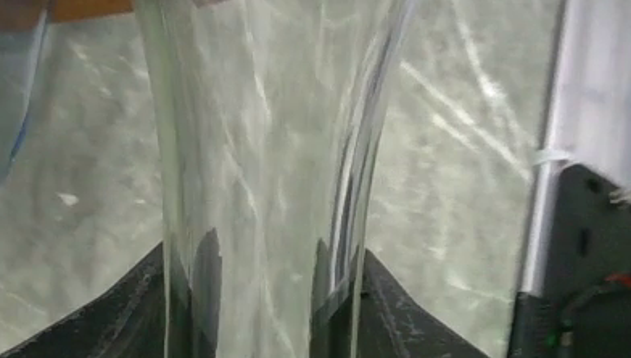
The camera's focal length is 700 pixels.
viewer distance to the spot at pixel (95, 128) - 27.4cm
farther of the spot at pixel (276, 110) and the spot at pixel (95, 124) - The spot at pixel (95, 124)
camera range to the spot at pixel (179, 63) - 11.6cm
